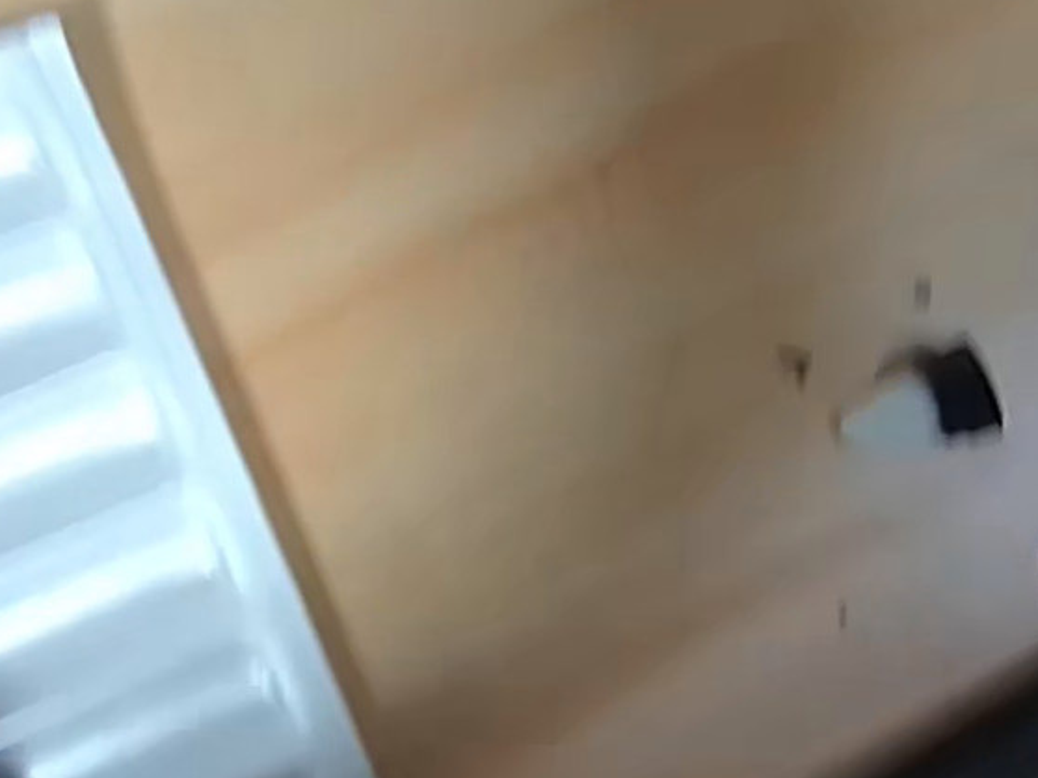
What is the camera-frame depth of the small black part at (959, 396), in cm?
37.5
